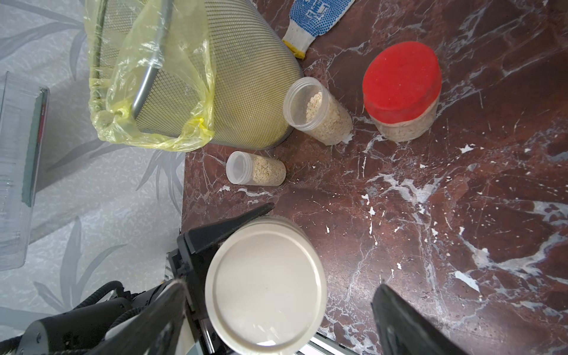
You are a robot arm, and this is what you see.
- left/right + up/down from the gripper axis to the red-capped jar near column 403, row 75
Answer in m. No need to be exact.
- Right: 0.12 meters and up: 0.08 meters.
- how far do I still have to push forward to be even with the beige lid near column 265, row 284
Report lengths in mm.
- ~26 millimeters.
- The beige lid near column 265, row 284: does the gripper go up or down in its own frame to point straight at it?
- Down.
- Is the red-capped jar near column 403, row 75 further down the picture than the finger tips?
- No.
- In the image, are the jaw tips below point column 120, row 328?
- No.
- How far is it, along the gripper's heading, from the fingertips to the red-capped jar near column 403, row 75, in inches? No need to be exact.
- ~6 inches.
